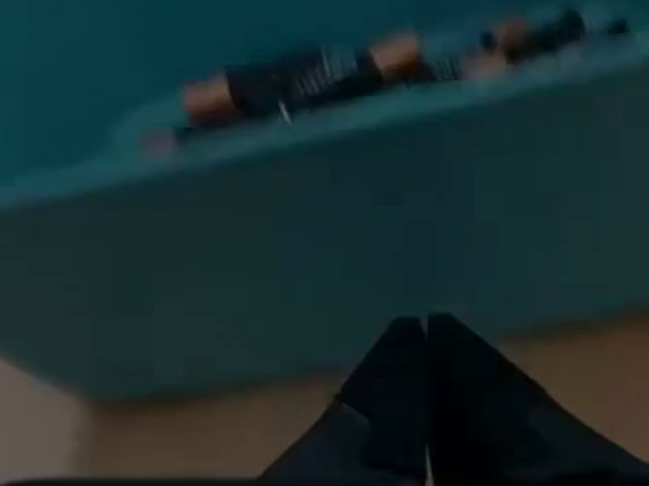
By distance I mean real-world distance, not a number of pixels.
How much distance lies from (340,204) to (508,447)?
4.5 cm

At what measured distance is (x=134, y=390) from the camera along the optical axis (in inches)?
5.79

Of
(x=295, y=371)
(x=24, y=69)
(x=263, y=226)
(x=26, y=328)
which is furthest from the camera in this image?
(x=24, y=69)

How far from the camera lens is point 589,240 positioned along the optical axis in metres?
0.110

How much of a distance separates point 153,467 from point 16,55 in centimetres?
12.2

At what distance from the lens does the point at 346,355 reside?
0.455 feet

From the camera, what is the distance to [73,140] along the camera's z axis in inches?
7.99

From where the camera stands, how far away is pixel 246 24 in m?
0.217

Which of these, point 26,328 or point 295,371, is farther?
point 295,371

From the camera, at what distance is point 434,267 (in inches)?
4.40

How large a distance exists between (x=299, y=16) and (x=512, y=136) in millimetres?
147

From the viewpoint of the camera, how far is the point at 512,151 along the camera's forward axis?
90 mm

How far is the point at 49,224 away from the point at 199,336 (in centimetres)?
4.0

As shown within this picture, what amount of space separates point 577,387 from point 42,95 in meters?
0.167

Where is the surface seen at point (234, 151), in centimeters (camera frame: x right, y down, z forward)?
(-1.2, -1.2, 8.7)

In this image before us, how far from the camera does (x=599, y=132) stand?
3.48 inches

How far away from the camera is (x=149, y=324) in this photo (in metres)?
0.120

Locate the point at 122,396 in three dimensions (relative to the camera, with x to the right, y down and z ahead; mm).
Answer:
(-47, 36, 151)

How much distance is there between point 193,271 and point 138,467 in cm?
6.2

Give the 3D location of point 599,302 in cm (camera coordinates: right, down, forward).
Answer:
(5.7, 1.2, 13.1)

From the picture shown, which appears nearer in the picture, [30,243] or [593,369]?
[30,243]

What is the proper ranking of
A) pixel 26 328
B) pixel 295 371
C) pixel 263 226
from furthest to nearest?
pixel 295 371
pixel 26 328
pixel 263 226

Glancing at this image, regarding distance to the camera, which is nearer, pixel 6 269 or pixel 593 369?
pixel 6 269
